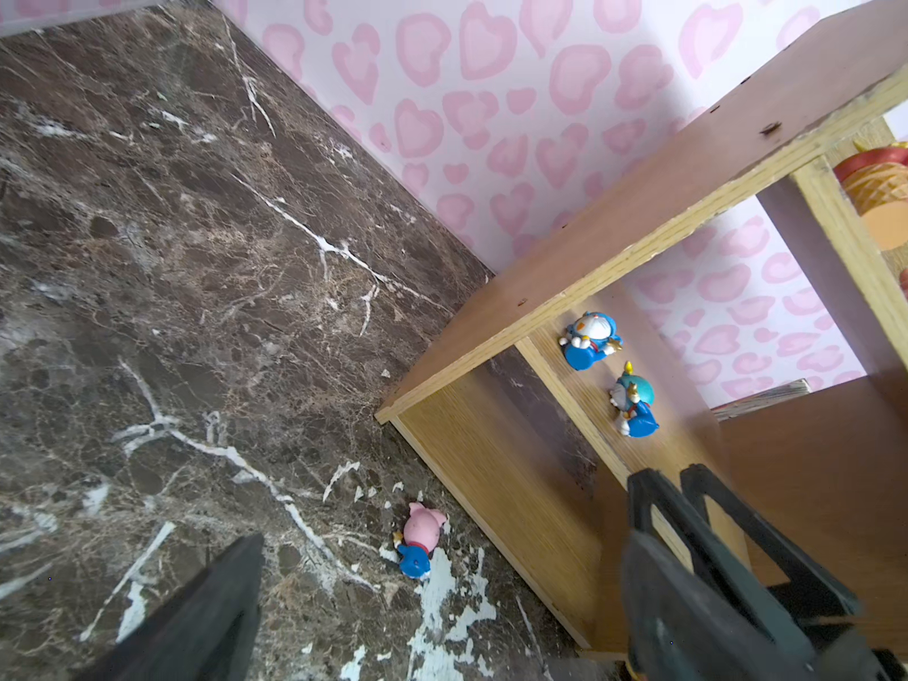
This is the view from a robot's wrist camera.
**Question:** Sliding the pink toy located at (425, 523) toward the blue-white toy located at (591, 341)? Push it left or right, as the camera sees it? Answer in JSON.
**Answer:** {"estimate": "right"}

**Question:** Suppose the picture were reflected as in a mirror. Where would the blue-white toy located at (591, 341) sit relative to the gripper, left or right? Answer in JSON.
**Answer:** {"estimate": "left"}

**Question:** If the image is revealed gradually from the bottom up, which of the blue-white toy located at (591, 341) or the pink toy located at (425, 523) appears last? Answer in JSON.
**Answer:** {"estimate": "the blue-white toy"}

